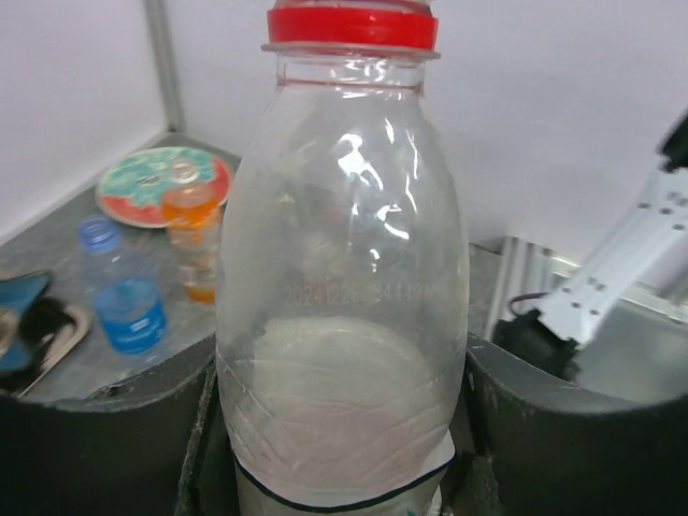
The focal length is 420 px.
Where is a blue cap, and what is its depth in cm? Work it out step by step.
Pixel: (99, 233)
Opposite edges: (99, 216), (99, 253)
Span in the image = 253 - 216 = 37 px
Real span ≈ 3.4 cm
Depth = focal length × real span / span in the image = 420 × 3.4 / 37 = 38.6 cm
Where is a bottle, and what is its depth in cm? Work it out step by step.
Pixel: (127, 300)
Opposite edges: (94, 289), (154, 276)
Span in the image = √((154 - 94)² + (289 - 276)²) = 61 px
Real span ≈ 6.1 cm
Depth = focal length × real span / span in the image = 420 × 6.1 / 61 = 42.0 cm
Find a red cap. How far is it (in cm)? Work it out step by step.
Pixel: (333, 24)
Opposite edges: (268, 23), (437, 30)
Span in the image = √((437 - 268)² + (30 - 23)²) = 169 px
Real span ≈ 3.0 cm
Depth = focal length × real span / span in the image = 420 × 3.0 / 169 = 7.5 cm
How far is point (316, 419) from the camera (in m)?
0.076
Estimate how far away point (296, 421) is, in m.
0.077
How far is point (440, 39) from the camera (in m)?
0.611
